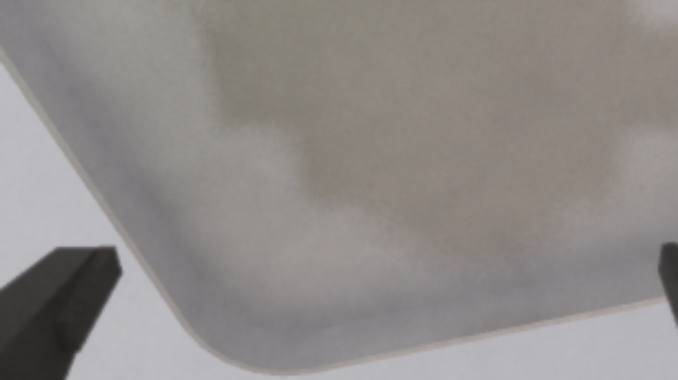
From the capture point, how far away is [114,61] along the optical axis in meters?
0.220

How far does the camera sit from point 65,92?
8.71 inches

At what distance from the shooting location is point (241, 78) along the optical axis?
0.715 feet

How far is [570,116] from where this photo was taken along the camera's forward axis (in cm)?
21.1

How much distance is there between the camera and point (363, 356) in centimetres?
25.2

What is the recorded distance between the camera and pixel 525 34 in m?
0.199

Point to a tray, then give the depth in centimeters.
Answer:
(563, 25), 19.6 centimeters

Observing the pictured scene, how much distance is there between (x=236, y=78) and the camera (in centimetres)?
21.8
